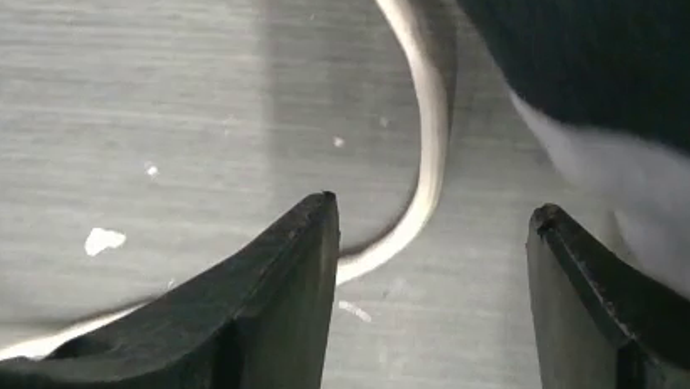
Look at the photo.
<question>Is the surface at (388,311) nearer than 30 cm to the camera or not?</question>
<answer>Yes</answer>
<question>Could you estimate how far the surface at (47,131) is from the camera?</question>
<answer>That's 17.3 cm.</answer>
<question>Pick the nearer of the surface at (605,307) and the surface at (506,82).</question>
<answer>The surface at (605,307).</answer>
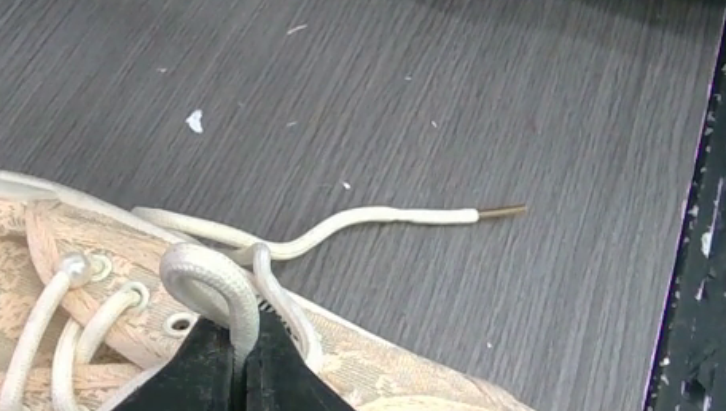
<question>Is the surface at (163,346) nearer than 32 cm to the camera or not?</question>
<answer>Yes</answer>
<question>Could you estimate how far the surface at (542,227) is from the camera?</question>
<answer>That's 28.2 cm.</answer>
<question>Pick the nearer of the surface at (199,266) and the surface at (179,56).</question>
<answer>The surface at (199,266).</answer>
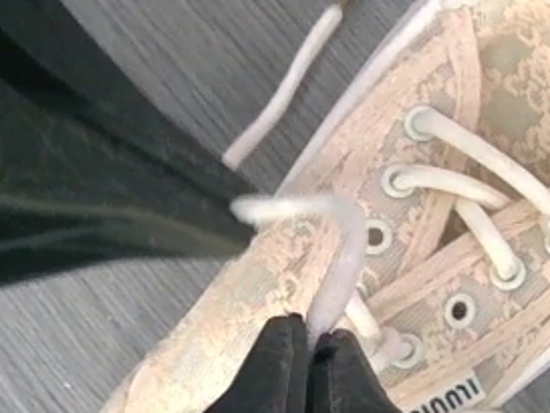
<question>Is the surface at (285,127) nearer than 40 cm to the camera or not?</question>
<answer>Yes</answer>
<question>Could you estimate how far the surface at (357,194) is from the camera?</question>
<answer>That's 21.3 cm.</answer>
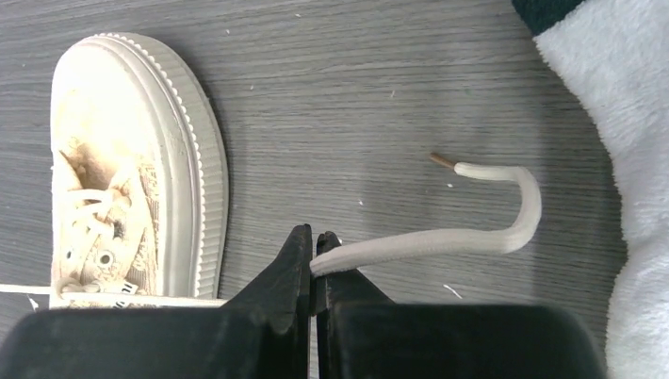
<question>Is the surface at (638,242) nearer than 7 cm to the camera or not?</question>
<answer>No</answer>
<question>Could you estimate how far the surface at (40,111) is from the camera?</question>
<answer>That's 29.6 cm.</answer>
